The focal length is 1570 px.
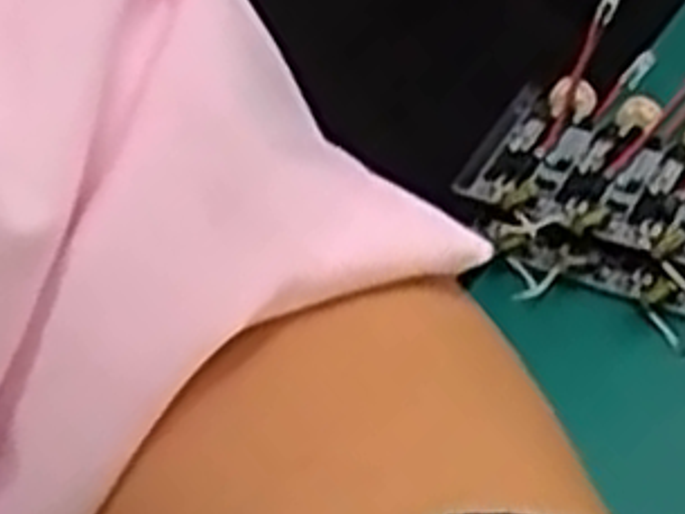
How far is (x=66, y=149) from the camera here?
204 millimetres

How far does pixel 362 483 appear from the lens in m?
0.206

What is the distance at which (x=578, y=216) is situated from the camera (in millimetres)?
317

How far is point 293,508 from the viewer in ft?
0.675

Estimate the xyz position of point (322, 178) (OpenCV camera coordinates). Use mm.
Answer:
(-3, -11, 223)

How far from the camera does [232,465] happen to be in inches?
8.20

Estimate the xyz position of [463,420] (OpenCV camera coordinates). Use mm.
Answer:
(16, 22, 212)

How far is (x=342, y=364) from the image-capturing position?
0.210m

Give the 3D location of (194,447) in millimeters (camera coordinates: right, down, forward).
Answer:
(-19, 25, 210)

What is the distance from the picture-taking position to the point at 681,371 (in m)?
0.302

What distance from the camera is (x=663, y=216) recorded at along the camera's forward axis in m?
0.316

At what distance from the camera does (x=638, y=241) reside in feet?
1.026
